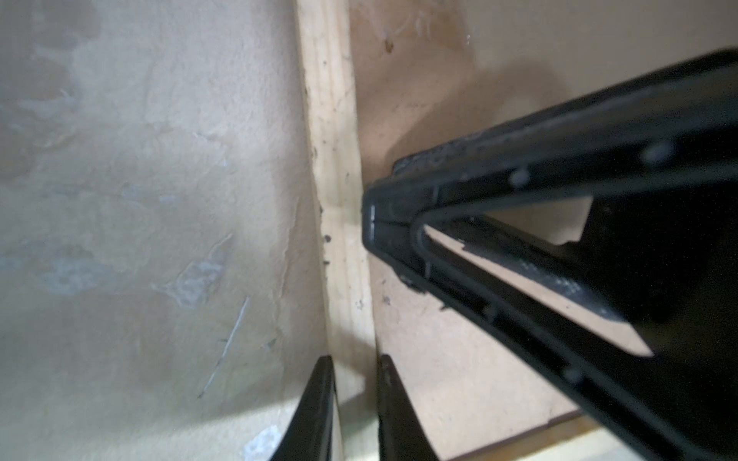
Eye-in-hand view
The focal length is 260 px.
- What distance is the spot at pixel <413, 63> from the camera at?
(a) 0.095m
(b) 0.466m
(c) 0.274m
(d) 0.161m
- (a) 0.095m
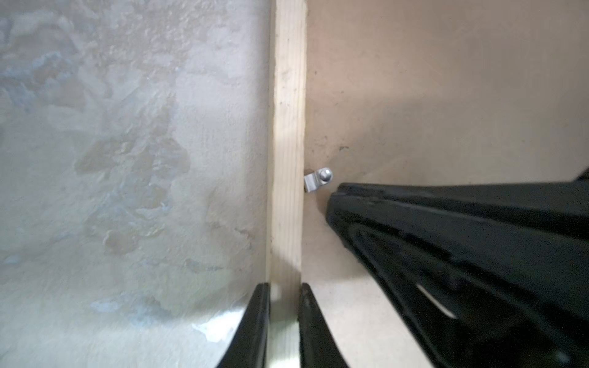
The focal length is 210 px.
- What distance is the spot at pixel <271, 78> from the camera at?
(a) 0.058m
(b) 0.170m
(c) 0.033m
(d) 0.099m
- (d) 0.099m
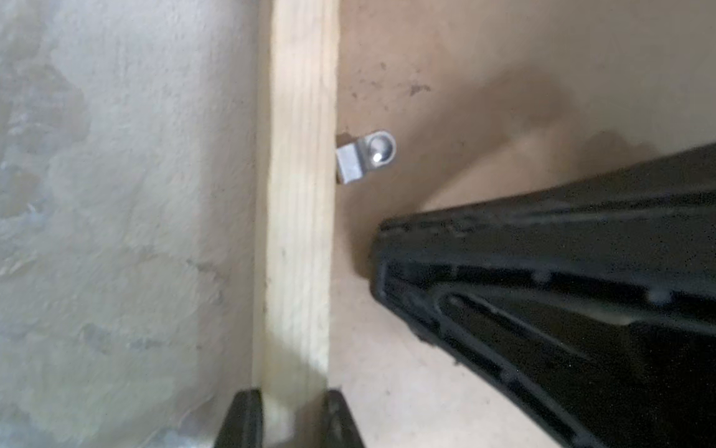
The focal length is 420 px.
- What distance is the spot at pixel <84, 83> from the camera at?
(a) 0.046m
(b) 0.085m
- (b) 0.085m
